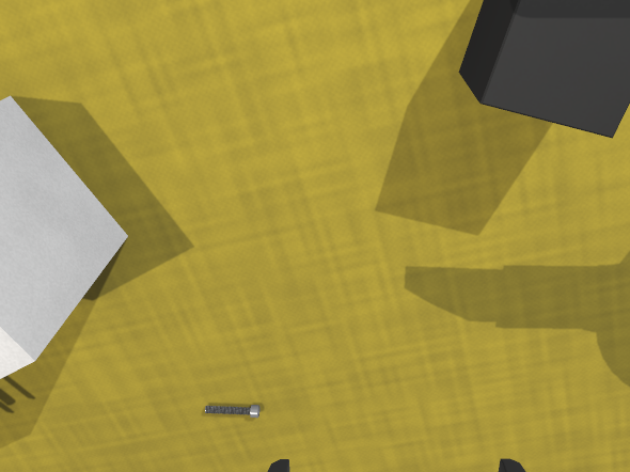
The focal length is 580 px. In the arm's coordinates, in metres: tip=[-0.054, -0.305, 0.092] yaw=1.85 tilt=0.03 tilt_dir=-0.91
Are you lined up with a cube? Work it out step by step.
Cube: pixel (565, 42)
Spot straight below the gripper: (380, 262)
Gap right in the picture: about 0.038 m
Gap up in the picture: about 0.077 m
Picture right, in the arm's axes = (cos(yaw), sin(yaw)) = (cos(1.85), sin(1.85)) = (-0.276, 0.961)
Picture up, in the arm's axes = (-sin(yaw), cos(yaw)) = (-0.961, -0.276)
Move = gap right * picture right + gap up * picture up = 0.038 * (-0.276, 0.961) + 0.077 * (-0.961, -0.276) = (-0.084, 0.015) m
Goal = tip + move = (-0.054, -0.305) + (-0.084, 0.015) = (-0.138, -0.290) m
Length of the move = sqrt((-0.084)^2 + 0.015^2) = 0.085 m
Lined up (within 0.02 m)? 0.085 >= 0.02, so no
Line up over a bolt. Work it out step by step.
Bolt: pixel (234, 410)
Spot straight below the gripper: (380, 262)
Gap right in the picture: about -0.054 m
Gap up in the picture: about -0.064 m
Picture right, in the arm's axes = (cos(yaw), sin(yaw)) = (cos(1.85), sin(1.85)) = (-0.276, 0.961)
Picture up, in the arm's axes = (-sin(yaw), cos(yaw)) = (-0.961, -0.276)
Move = gap right * picture right + gap up * picture up = -0.054 * (-0.276, 0.961) + (-0.064) * (-0.961, -0.276) = (0.076, -0.034) m
Goal = tip + move = (-0.054, -0.305) + (0.076, -0.034) = (0.022, -0.339) m
Length of the move = sqrt(0.076^2 + (-0.034)^2) = 0.083 m
Lined up before the move (within 0.02 m)? 0.083 >= 0.02, so no
